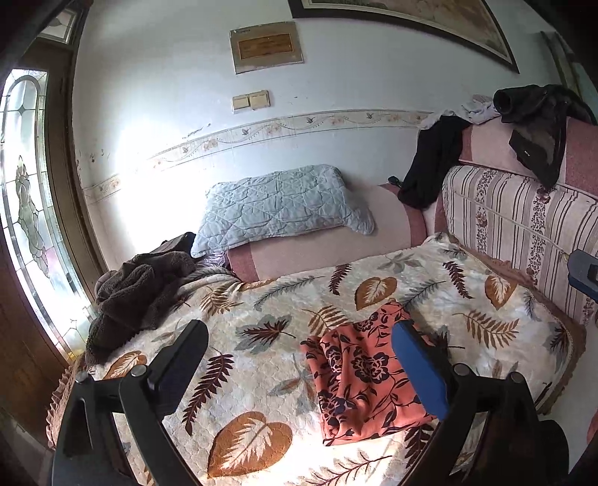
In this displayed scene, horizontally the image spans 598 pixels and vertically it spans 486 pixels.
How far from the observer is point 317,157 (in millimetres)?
998

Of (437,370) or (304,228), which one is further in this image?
(304,228)

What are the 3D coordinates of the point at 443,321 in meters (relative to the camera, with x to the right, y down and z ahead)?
(0.344, 0.152, 0.452)

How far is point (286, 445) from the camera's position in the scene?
0.274 meters

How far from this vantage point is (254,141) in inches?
37.15

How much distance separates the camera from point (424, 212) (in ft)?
2.871

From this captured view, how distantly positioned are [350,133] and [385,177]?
0.290m

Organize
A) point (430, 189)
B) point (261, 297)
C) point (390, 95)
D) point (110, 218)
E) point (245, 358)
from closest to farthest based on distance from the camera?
point (245, 358) → point (261, 297) → point (430, 189) → point (390, 95) → point (110, 218)

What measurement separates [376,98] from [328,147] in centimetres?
38.4

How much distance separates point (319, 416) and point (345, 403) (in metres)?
0.080

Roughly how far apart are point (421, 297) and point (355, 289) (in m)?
0.197

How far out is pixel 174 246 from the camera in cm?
85.6

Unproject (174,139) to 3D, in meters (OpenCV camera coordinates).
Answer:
(-0.600, -0.572, 0.887)

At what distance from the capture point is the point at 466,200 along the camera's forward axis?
25.48 inches

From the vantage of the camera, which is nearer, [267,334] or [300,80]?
[267,334]

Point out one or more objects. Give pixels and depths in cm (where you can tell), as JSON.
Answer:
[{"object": "glass door", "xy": [26, 194]}, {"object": "grey quilted pillow", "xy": [280, 203], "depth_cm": 76.0}, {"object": "leaf-patterned blanket", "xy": [262, 299], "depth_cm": 69.2}, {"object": "brown fleece garment", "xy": [138, 295], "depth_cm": 59.8}]

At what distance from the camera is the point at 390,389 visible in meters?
0.295

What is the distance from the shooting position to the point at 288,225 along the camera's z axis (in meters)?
0.750
